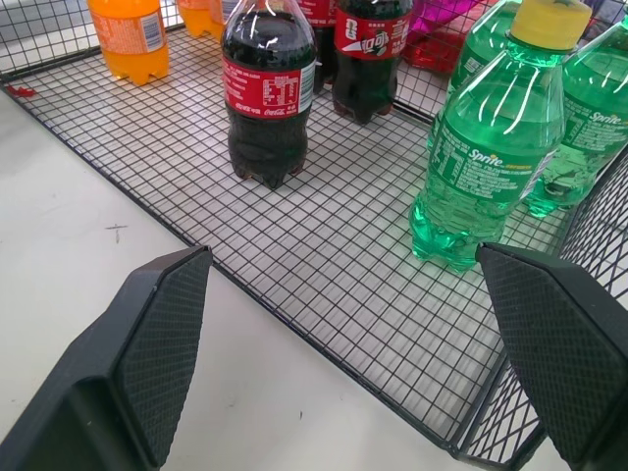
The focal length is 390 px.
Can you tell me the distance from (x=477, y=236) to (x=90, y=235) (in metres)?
0.25

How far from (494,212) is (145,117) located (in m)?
0.31

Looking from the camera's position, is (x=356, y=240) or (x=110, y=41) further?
(x=110, y=41)

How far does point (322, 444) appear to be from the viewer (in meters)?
0.19

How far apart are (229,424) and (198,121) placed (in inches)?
10.57

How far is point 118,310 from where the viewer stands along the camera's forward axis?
68 mm

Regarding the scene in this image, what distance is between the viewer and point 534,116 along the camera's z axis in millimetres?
183

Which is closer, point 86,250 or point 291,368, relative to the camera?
point 291,368

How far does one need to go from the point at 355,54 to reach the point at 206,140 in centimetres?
14.7

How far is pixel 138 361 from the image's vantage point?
63mm

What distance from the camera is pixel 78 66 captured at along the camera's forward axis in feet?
1.33

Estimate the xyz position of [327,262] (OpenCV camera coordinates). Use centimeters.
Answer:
(1.2, 2.0, 27.0)

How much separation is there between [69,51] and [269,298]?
0.38 metres

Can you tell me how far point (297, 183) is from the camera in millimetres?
320

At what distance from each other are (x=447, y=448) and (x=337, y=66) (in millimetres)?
300

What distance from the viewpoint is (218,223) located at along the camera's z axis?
28.2 cm

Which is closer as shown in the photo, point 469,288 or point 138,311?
point 138,311

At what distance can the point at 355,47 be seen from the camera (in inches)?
12.44

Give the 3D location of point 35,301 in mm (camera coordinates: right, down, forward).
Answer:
(-161, 40, 227)

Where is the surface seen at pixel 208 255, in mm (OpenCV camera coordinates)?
(-26, 5, 99)

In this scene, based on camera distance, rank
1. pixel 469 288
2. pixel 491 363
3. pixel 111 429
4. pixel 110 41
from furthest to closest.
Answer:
pixel 110 41
pixel 469 288
pixel 491 363
pixel 111 429

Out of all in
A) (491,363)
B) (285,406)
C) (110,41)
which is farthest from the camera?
(110,41)

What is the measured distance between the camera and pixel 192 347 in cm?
8.6
